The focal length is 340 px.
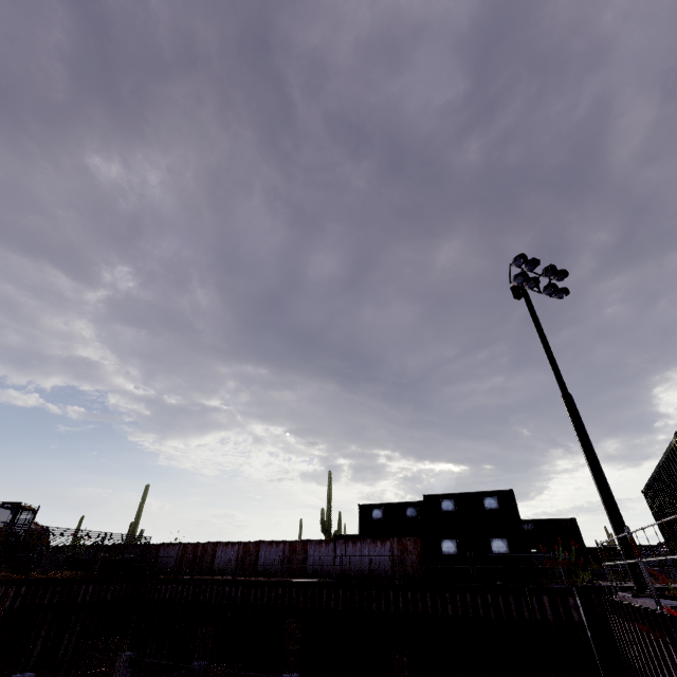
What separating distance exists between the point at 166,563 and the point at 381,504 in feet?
59.5

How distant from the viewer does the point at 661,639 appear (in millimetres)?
6047

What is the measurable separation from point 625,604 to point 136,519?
160 ft

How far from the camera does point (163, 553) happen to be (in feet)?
92.2

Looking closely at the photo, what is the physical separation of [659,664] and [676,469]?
3.74m

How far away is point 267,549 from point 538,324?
23.7 meters

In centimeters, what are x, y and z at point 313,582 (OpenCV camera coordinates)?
(-150, 1468, 2038)

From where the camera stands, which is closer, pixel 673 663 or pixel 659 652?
pixel 673 663

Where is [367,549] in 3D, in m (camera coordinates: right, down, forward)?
(1.91, 13.86, 22.23)

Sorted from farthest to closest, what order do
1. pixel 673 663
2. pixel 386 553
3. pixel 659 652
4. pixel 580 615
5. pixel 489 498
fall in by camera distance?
1. pixel 489 498
2. pixel 386 553
3. pixel 580 615
4. pixel 659 652
5. pixel 673 663

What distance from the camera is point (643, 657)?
7273mm

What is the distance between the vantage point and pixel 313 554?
76.7 ft

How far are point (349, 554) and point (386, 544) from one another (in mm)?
2662

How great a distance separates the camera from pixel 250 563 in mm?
22734

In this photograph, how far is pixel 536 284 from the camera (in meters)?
14.0

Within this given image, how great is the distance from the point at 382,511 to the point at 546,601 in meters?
13.5

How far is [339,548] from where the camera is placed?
75.4 ft

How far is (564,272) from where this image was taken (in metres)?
14.7

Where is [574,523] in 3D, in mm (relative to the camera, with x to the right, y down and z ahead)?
(23703, 18507, 33938)

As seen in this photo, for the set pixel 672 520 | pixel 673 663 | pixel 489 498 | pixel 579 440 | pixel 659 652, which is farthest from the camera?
pixel 489 498

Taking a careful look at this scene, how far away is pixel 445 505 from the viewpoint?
24.0 m

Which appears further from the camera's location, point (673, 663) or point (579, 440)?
point (579, 440)

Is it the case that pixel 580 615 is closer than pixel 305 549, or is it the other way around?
pixel 580 615
